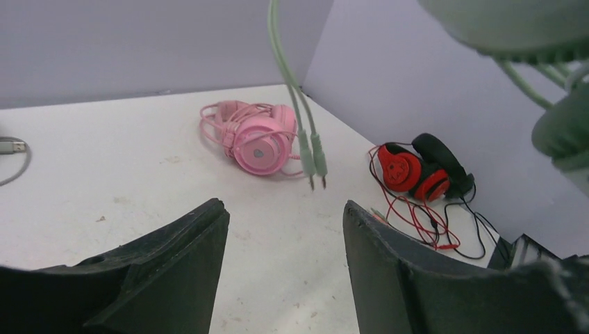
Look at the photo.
> What's the fingertip-to-target distance if the target is the pink headphones at <254, 126>? Reply in plain English.
Straight-line range from the fingertips to the pink headphones at <254, 126>: 373 mm.
